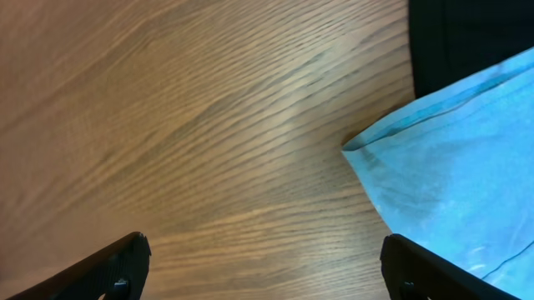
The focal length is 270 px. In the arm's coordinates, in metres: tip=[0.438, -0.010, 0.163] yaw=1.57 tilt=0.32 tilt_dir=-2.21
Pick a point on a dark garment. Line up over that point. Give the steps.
Dark garment: pixel (470, 33)
Going straight down, the gripper lands at: (311, 144)
Error right in the image ≈ 0.112 m
Error up in the image ≈ 0.092 m
Image right, in the arm's axes = (cos(yaw), sin(yaw)) = (cos(1.57), sin(1.57)) = (0.001, 1.000)
Image up, in the arm's axes = (-sin(yaw), cos(yaw)) = (-1.000, 0.001)
Move = error right · image right + error up · image up = 0.112 · (0.001, 1.000) + 0.092 · (-1.000, 0.001) = (-0.092, 0.112) m
New position = tip + move = (0.438, -0.010) + (-0.092, 0.112) = (0.346, 0.102) m
Distance to move = √((-0.092)² + 0.112²) = 0.145 m
Already lined up (within 0.02 m)? 0.145 ≥ 0.02, so no
